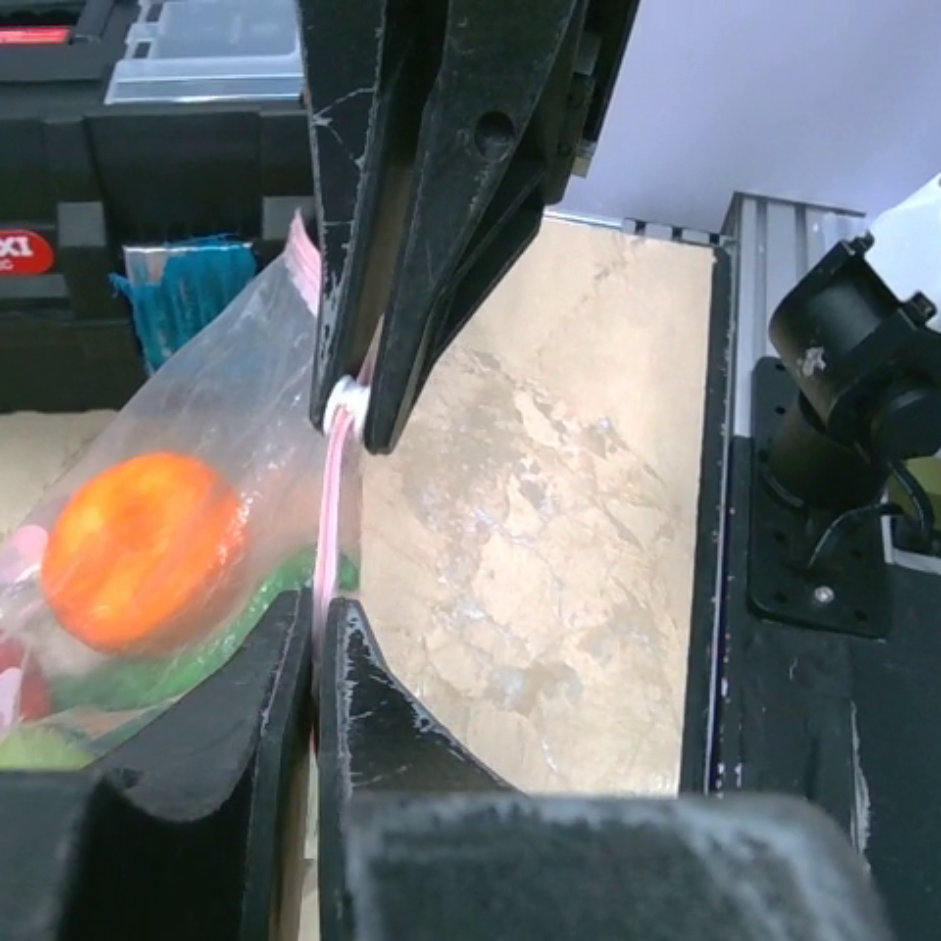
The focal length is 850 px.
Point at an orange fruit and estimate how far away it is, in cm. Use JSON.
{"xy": [142, 557], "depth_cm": 31.5}
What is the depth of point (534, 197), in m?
0.213
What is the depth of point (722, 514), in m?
0.489
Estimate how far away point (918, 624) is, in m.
0.439
